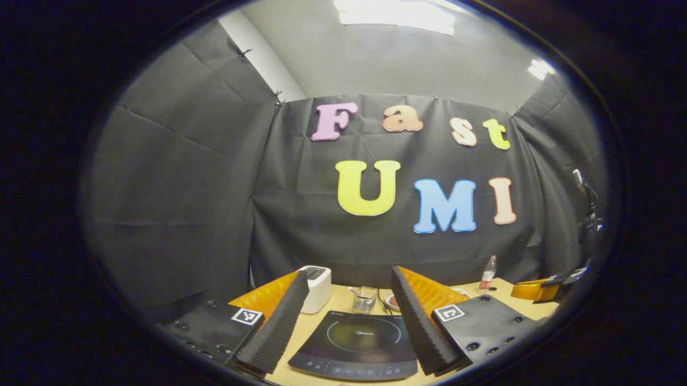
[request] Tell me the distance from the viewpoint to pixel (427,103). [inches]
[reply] roughly 38.0 inches
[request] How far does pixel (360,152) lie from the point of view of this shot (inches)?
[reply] roughly 38.2 inches
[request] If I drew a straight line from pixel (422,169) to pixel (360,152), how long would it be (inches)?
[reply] roughly 14.4 inches
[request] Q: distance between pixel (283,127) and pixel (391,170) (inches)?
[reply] roughly 32.5 inches
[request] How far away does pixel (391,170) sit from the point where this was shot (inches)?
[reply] roughly 35.7 inches
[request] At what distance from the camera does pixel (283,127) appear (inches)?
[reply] roughly 43.8 inches
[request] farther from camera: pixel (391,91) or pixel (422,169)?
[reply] pixel (391,91)
